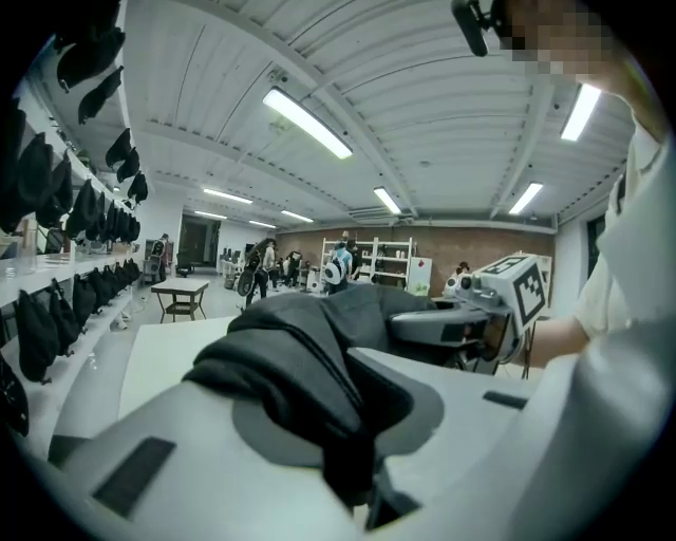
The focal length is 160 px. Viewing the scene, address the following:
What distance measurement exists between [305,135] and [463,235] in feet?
13.696

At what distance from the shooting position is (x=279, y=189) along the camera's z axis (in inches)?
146.23

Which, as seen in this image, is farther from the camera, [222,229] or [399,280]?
[222,229]

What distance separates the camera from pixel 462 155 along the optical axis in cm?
165.8

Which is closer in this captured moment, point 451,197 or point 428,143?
point 428,143

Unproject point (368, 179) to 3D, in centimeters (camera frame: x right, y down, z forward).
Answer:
(64.2, -182.7, 291.5)

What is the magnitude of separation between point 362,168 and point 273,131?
173.5cm

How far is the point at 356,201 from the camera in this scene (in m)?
4.132

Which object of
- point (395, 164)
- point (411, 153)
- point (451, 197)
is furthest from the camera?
point (451, 197)

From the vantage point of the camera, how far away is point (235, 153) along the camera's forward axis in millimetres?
2063

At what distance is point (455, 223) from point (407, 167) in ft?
7.288

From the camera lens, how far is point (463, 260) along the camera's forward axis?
3437mm

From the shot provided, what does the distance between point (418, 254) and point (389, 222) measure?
1.212 meters

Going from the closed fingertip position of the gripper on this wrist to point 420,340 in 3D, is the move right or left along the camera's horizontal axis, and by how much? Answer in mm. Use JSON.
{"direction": "right", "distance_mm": 82}

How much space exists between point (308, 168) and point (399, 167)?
5.467ft

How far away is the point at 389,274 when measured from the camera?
4186mm

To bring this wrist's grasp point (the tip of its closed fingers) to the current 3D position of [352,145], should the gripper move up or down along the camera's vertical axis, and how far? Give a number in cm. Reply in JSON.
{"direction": "up", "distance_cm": 188.7}

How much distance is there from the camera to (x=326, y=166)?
8.639 ft

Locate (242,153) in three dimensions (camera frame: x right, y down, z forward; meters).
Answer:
(-1.607, -2.000, 2.145)

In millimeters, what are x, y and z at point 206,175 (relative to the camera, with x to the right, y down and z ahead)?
(-3036, -2209, 2797)

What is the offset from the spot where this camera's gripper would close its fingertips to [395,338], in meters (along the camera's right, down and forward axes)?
(0.055, 0.020, 0.046)

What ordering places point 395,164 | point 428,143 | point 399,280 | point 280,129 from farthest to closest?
1. point 399,280
2. point 395,164
3. point 428,143
4. point 280,129

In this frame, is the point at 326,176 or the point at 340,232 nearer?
the point at 326,176

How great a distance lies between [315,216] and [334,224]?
26.93 inches

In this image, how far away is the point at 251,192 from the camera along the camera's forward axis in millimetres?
3916

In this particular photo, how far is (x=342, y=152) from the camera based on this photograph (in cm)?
171.7

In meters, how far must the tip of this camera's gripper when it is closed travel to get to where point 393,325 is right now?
0.070
